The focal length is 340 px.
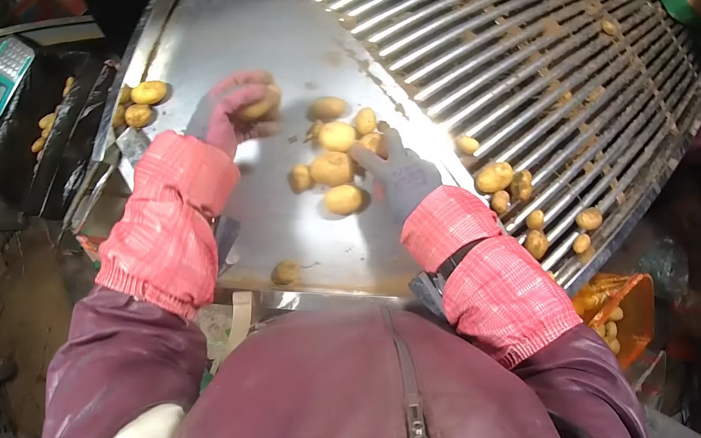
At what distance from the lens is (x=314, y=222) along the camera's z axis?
1.614 ft

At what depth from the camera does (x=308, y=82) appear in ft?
1.640

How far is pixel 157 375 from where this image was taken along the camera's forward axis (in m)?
0.206

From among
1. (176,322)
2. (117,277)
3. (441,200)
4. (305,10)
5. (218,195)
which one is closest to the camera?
(117,277)

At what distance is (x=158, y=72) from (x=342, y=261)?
453 mm

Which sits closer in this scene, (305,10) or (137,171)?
(137,171)

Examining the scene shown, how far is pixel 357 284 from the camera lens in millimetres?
479

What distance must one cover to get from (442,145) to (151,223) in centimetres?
40.9

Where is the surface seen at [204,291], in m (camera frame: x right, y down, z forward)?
(-0.139, 0.066, 0.301)

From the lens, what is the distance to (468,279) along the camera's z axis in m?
0.337

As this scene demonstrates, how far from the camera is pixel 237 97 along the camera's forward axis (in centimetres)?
33.5

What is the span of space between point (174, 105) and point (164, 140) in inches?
9.11

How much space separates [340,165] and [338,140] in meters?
0.043

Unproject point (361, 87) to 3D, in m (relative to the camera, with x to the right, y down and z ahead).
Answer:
(0.018, -0.203, 0.500)

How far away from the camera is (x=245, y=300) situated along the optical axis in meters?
0.418

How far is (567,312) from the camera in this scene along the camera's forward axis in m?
0.272

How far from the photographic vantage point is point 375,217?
0.480m

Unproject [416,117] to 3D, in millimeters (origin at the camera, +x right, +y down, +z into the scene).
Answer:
(101, -156, 504)

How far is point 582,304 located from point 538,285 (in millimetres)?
597

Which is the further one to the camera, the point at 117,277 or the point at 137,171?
the point at 137,171

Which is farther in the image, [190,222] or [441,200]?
[441,200]

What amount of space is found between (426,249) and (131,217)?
0.319m

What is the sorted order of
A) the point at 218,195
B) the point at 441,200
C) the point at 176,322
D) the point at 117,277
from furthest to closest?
the point at 441,200
the point at 218,195
the point at 176,322
the point at 117,277
